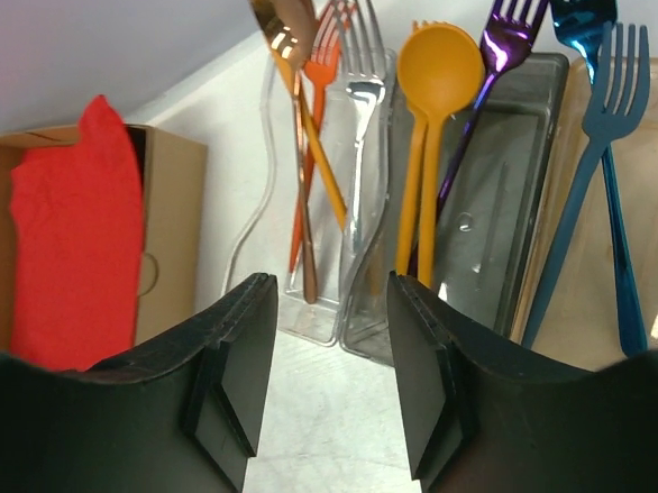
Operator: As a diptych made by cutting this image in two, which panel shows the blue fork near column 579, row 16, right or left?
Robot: Right.
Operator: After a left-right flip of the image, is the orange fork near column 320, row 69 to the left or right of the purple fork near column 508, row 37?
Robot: Right.
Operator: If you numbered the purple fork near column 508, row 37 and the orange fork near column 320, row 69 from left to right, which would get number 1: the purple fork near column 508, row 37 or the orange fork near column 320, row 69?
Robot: The orange fork.
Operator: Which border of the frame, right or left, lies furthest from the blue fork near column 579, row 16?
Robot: Left.
